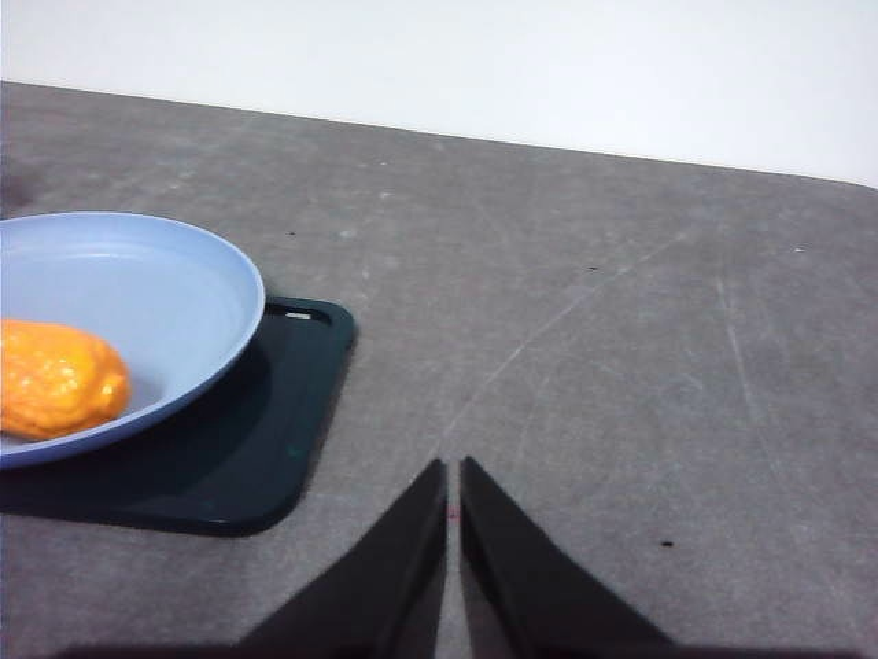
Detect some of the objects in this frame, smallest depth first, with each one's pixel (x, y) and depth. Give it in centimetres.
orange plastic food toy: [58, 379], 23.8 cm
black tray: [236, 459], 26.5 cm
light blue plate: [180, 302], 35.1 cm

